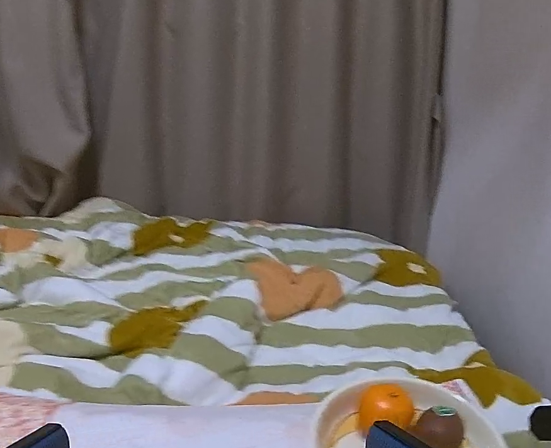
### pixel (x=75, y=337) vs pixel (x=310, y=138), which is further away
A) pixel (x=75, y=337)
B) pixel (x=310, y=138)
B

### Estimate how far from the lens pixel (x=180, y=160) is.
A) 0.58 m
B) 0.94 m
C) 0.36 m
D) 1.50 m
D

### Along the viewing direction, how far away is pixel (x=48, y=386)?
A) 0.38 m
B) 0.67 m
B

### Please compute the straight-line distance between pixel (x=310, y=138) and pixel (x=313, y=200).
A) 0.12 m
B) 0.22 m
B

